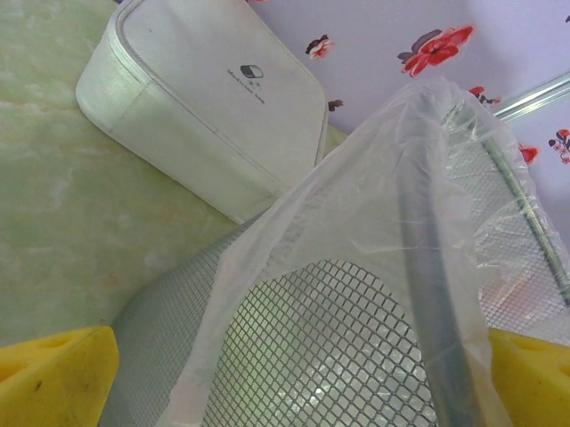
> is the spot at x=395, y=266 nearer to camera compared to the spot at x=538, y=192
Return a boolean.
true
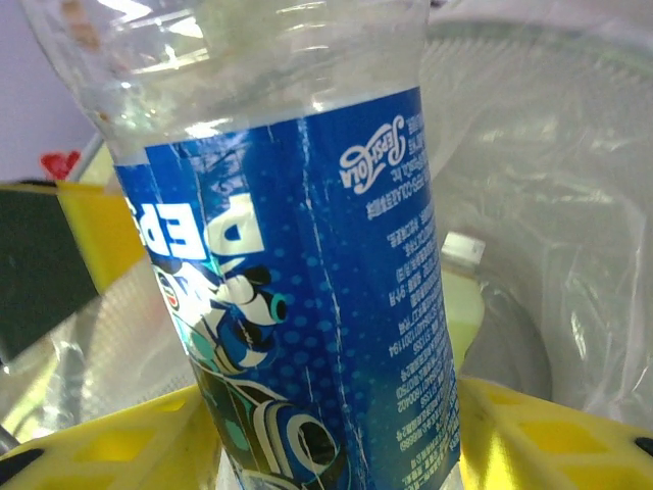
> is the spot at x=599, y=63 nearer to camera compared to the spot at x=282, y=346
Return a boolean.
false
